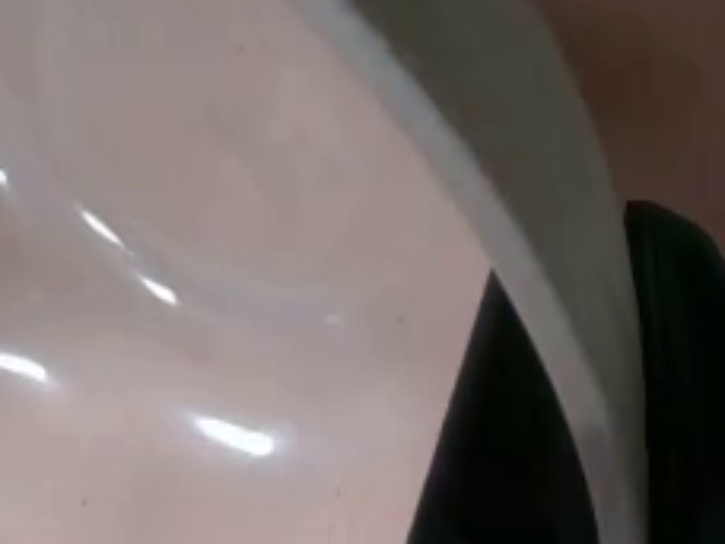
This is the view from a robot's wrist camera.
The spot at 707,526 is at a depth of 7.4 centimeters.
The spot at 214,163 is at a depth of 14.8 centimeters.
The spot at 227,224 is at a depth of 15.3 centimeters.
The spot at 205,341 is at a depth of 16.4 centimeters.
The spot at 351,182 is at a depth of 13.8 centimeters.
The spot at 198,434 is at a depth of 16.6 centimeters.
